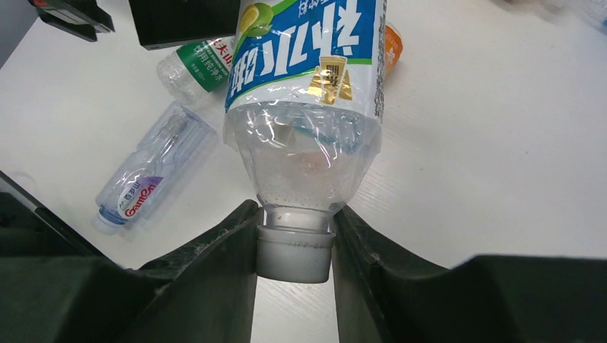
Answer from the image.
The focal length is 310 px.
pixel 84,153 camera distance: 43.2 cm.
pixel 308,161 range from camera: 10.2 cm.
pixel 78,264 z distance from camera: 3.2 cm.
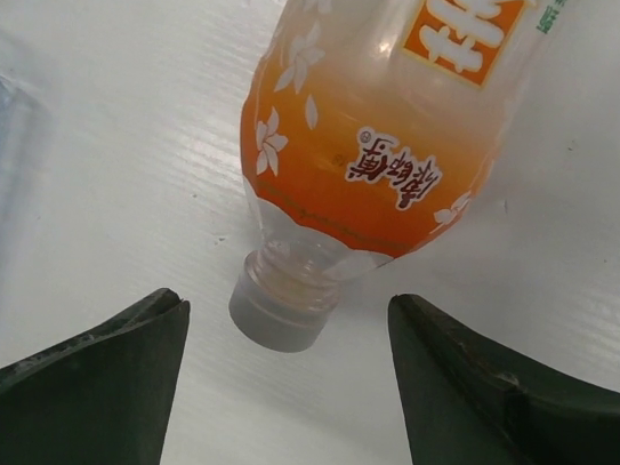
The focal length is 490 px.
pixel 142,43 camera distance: 16.9 cm.
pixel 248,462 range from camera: 21.8 cm.
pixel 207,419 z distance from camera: 21.5 cm.
